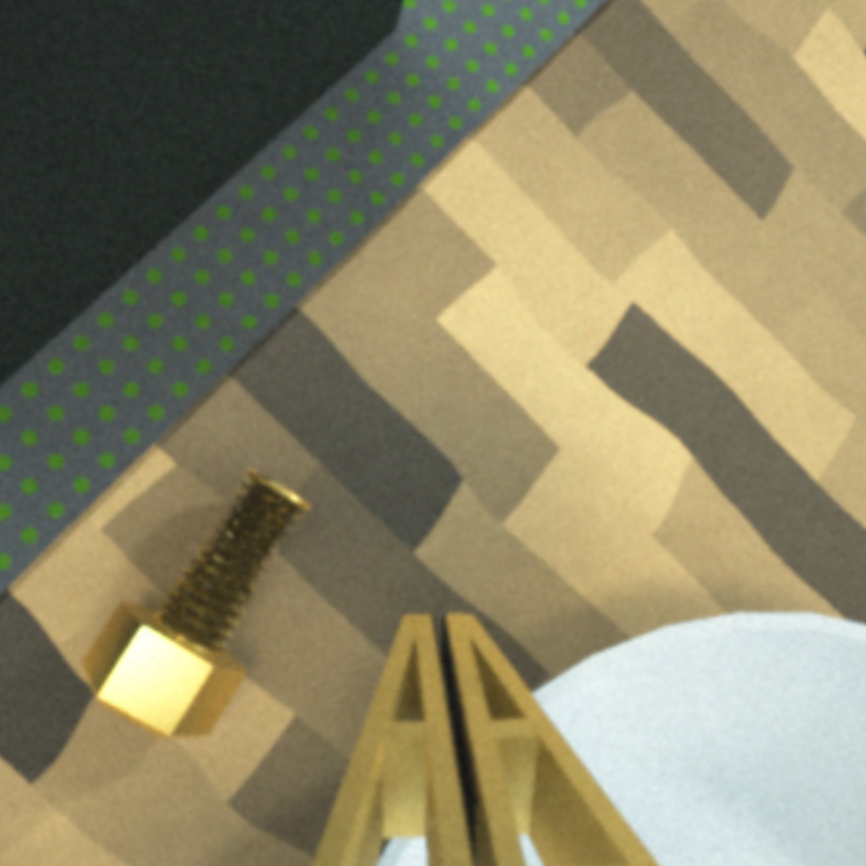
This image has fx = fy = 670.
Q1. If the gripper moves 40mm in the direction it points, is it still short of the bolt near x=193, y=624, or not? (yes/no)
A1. no

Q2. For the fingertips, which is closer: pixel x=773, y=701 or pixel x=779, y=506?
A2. pixel x=773, y=701

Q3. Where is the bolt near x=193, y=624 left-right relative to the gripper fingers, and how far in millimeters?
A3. left: 44

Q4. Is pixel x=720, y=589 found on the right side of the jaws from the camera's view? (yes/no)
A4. yes

